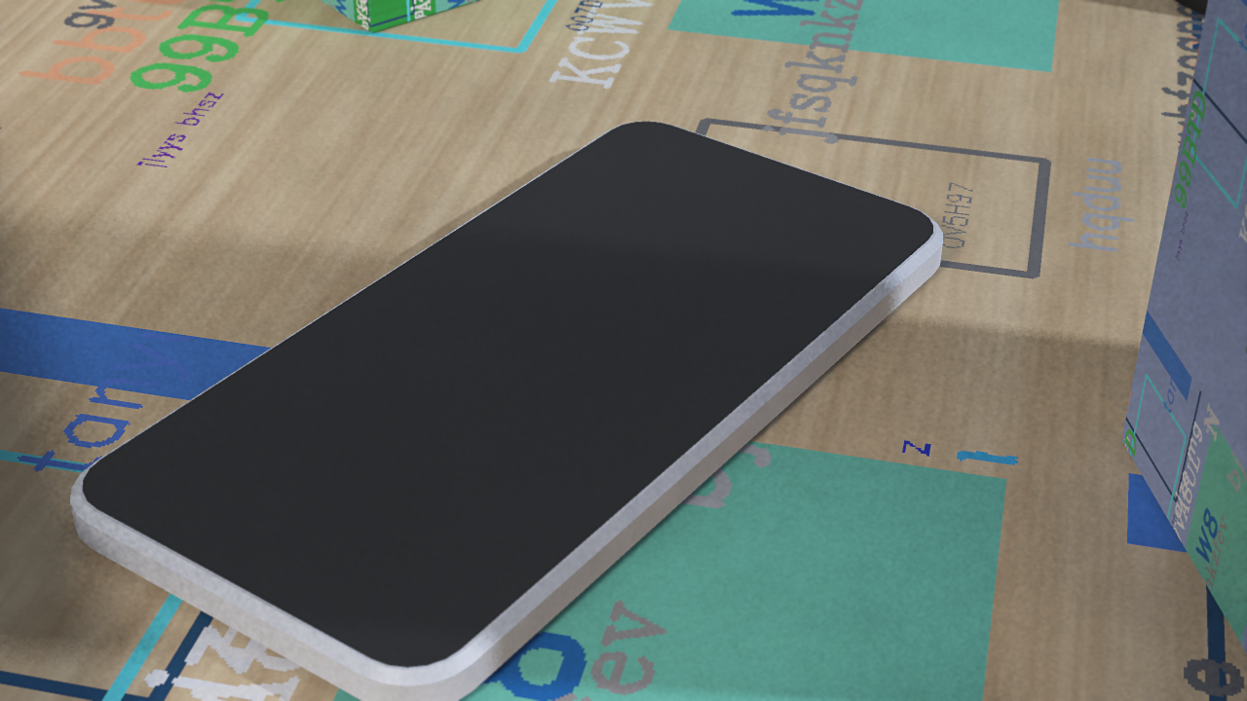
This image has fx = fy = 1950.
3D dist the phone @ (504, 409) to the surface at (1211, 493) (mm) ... 110
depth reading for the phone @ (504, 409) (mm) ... 314
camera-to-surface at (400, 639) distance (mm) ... 269
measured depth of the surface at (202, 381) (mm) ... 333
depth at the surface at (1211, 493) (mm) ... 288
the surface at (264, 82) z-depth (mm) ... 426
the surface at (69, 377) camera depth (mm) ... 333
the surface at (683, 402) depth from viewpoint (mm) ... 316
